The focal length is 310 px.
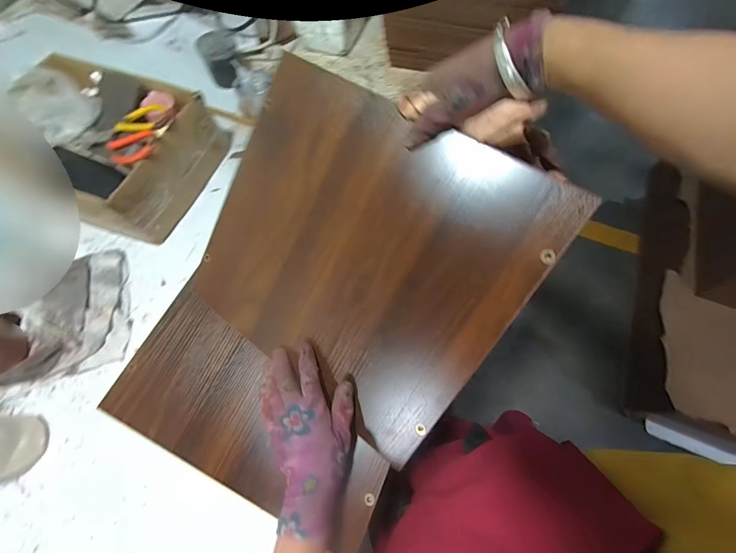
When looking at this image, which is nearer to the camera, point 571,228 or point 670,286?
point 571,228

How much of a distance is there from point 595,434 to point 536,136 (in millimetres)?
1220

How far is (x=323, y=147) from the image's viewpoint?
0.362 m

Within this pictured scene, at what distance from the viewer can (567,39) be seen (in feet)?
0.748

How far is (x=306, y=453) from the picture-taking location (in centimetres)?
33.7

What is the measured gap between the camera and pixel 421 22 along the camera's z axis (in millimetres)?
660

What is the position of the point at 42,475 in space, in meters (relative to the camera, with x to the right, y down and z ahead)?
(-0.442, 0.271, 0.425)

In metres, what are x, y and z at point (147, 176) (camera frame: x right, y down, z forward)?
(-0.339, -0.153, 0.479)

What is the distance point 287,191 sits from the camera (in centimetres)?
38.0

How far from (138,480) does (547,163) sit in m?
0.652

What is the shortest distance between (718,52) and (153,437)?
62.0 centimetres

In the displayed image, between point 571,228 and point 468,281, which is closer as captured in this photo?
point 571,228

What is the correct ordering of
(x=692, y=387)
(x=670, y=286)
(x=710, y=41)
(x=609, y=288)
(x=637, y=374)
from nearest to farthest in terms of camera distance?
(x=710, y=41)
(x=692, y=387)
(x=670, y=286)
(x=637, y=374)
(x=609, y=288)

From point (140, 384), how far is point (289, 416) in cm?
22.7

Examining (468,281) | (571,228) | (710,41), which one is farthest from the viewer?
(468,281)

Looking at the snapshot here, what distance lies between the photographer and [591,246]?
1.412 meters

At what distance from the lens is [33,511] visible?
16.17 inches

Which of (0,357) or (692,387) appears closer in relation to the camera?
(0,357)

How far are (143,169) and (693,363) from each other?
1395mm

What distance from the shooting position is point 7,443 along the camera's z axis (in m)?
0.430

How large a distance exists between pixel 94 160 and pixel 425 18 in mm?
696

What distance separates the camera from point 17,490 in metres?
0.417

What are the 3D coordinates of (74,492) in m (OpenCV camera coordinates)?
(-0.390, 0.287, 0.415)
